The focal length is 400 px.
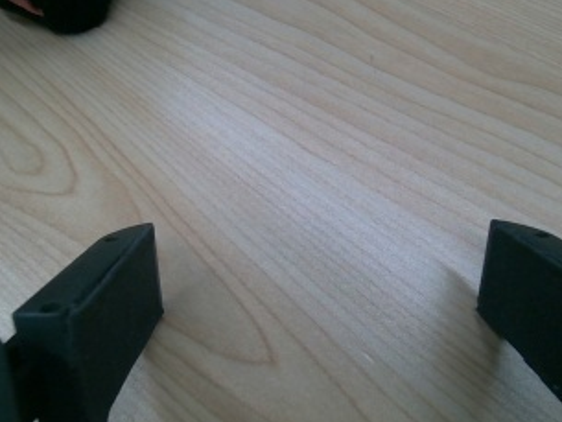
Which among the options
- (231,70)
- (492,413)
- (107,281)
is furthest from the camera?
(231,70)

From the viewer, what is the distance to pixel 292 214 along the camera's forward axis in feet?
0.37

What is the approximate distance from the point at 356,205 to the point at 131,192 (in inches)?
2.59

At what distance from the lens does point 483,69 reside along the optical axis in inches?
5.56

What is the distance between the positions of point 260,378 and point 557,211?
9.5 centimetres

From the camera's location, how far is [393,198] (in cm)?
11.6

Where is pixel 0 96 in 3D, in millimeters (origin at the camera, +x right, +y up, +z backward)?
(-96, 39, -138)

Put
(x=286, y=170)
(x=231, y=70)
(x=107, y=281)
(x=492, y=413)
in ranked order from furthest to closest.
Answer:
1. (x=231, y=70)
2. (x=286, y=170)
3. (x=492, y=413)
4. (x=107, y=281)

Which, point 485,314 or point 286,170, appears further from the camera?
point 286,170

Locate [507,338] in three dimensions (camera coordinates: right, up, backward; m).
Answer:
(0.046, -0.026, -0.079)

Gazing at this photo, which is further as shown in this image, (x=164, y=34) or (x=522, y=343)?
(x=164, y=34)

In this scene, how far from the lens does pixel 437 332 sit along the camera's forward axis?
9.7cm

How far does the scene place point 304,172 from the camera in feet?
0.40

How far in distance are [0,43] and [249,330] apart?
14.4cm

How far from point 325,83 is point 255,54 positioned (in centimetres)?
2.9

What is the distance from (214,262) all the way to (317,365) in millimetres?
37

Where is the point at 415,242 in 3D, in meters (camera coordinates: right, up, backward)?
(0.037, -0.009, -0.109)

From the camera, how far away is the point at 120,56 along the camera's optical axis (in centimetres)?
14.7

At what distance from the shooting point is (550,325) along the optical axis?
0.07 metres

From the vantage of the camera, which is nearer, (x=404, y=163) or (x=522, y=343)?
(x=522, y=343)

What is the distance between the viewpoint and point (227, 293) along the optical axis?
0.10 meters

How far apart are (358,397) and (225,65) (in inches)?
4.51

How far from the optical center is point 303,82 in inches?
5.48
